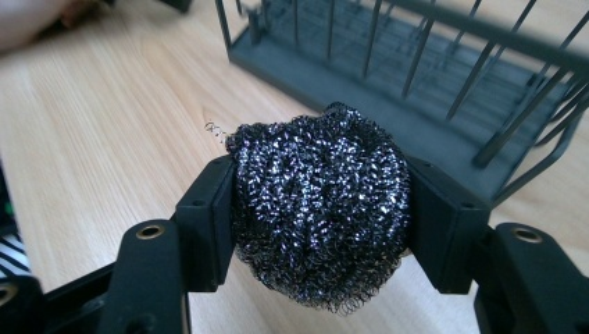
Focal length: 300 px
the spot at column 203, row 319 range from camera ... 15.7 centimetres.
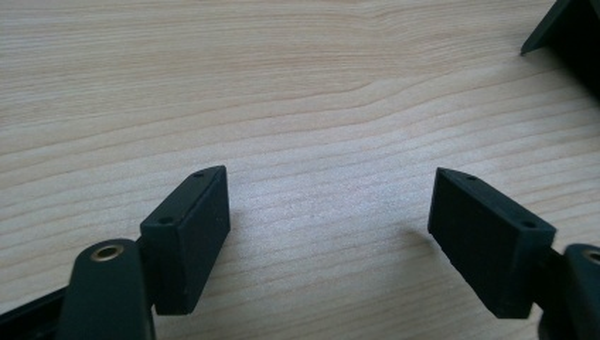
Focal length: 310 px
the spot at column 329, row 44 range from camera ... 15.7 centimetres.
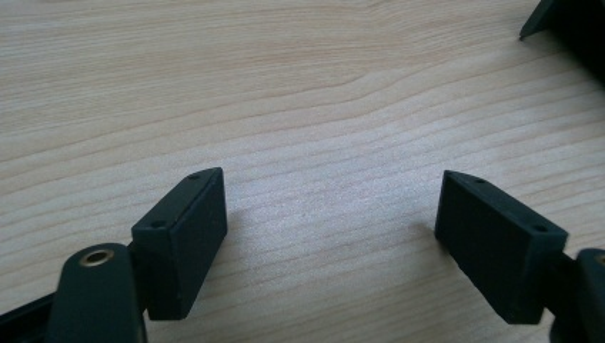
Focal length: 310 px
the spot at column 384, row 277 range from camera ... 10.2 centimetres.
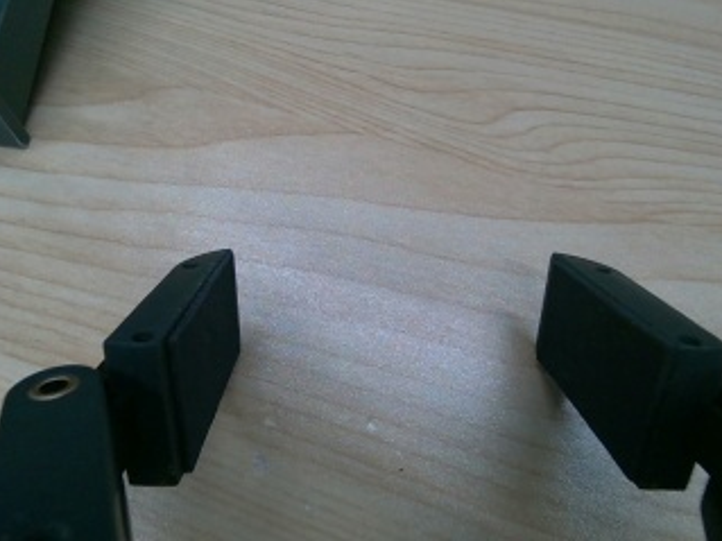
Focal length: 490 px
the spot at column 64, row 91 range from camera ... 13.9 centimetres.
